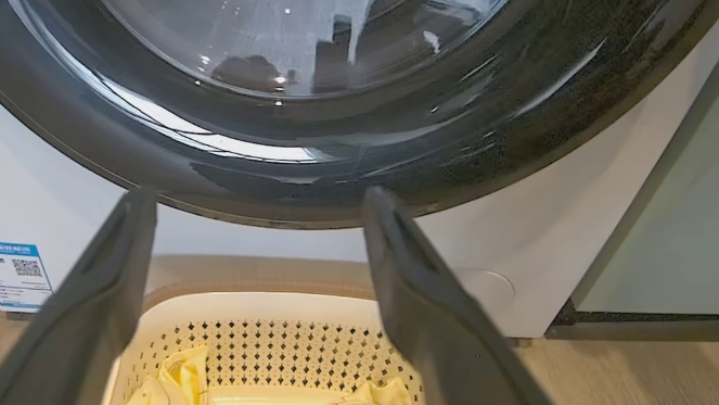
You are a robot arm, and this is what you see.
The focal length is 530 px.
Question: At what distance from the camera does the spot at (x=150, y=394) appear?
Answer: Roughly 43.1 centimetres.

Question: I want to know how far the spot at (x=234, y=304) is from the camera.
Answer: Maybe 48.1 centimetres.

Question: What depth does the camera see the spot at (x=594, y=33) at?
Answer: Somewhere near 32.3 centimetres.

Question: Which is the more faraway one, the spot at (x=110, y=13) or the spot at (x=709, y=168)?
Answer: My answer is the spot at (x=709, y=168).

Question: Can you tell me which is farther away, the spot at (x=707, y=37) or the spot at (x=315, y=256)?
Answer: The spot at (x=315, y=256) is farther.

